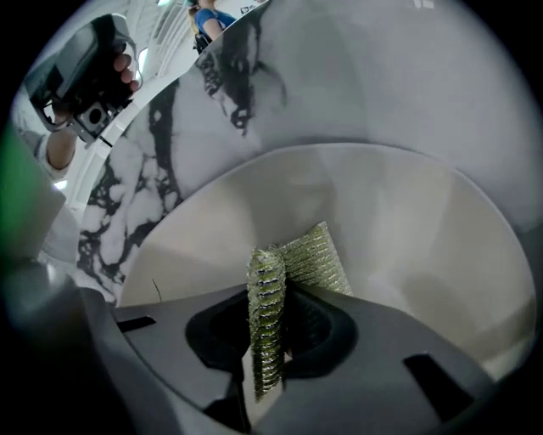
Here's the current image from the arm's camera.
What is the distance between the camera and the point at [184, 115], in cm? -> ~7.0 centimeters.
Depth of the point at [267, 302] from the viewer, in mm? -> ~77 millimeters.
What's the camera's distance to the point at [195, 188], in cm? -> ~10.0 centimeters.
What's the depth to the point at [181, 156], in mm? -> ~82 millimeters.
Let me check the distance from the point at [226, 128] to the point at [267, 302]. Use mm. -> ~149 millimeters.
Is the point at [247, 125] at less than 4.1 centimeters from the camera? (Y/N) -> N.
